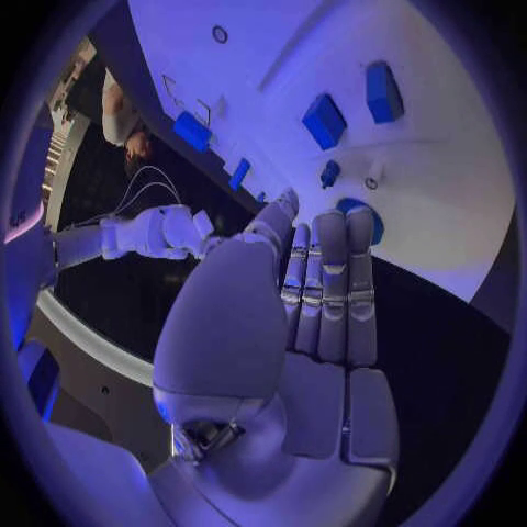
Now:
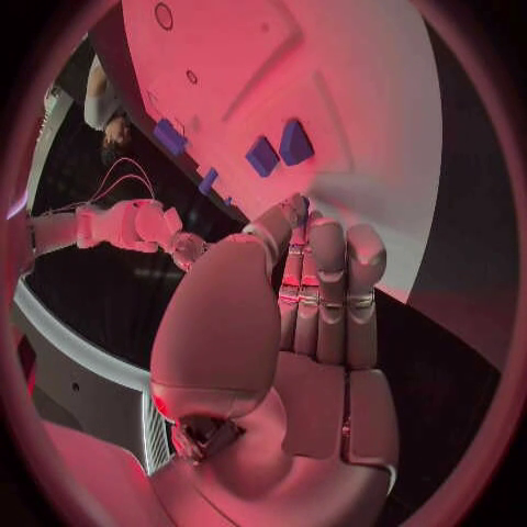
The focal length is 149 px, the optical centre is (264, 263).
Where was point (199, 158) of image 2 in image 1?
[226, 152]
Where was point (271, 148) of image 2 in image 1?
[337, 110]
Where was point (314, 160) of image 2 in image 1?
[402, 122]
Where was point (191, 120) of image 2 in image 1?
[217, 102]
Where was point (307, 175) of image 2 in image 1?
[384, 146]
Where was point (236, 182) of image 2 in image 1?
[273, 172]
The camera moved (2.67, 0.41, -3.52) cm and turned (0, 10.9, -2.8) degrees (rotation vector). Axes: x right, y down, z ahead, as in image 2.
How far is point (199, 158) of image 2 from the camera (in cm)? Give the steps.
Match in image 1: (226, 152)
Lens distortion: too large to triangulate
Depth by eye: about 24.4 cm
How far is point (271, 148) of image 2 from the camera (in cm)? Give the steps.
Match in image 1: (337, 110)
Lens distortion: too large to triangulate
Depth by eye: about 10.4 cm
